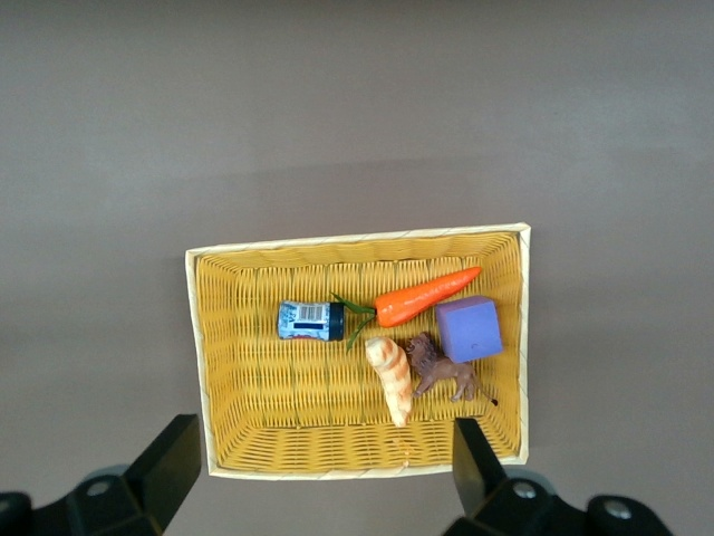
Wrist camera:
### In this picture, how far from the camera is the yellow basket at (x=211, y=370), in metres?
The yellow basket at (x=211, y=370) sits about 0.512 m away.

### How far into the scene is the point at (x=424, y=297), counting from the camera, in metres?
0.516 m, roughly.

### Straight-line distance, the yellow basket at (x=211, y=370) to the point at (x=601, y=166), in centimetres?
Best guess: 53.4 cm.

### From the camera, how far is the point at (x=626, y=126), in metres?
Close to 0.522 m.

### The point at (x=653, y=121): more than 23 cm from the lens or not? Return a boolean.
True

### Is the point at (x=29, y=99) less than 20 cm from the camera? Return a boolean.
False

